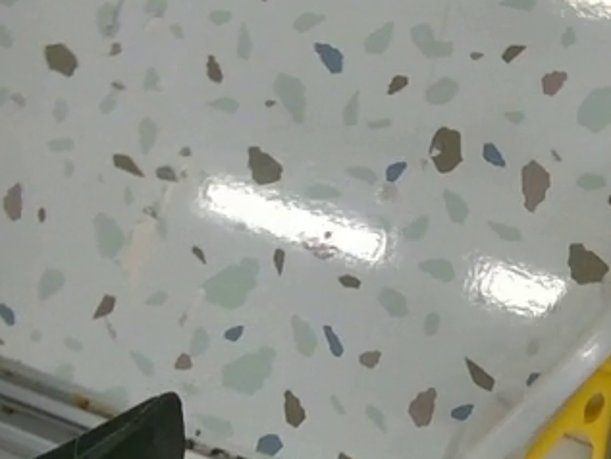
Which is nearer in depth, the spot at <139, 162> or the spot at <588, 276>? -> the spot at <588, 276>
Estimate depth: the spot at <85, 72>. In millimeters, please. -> about 392 millimeters
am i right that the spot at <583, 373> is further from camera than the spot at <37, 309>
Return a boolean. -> false
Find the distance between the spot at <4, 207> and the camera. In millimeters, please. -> about 425 millimeters
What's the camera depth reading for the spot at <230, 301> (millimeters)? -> about 381 millimeters
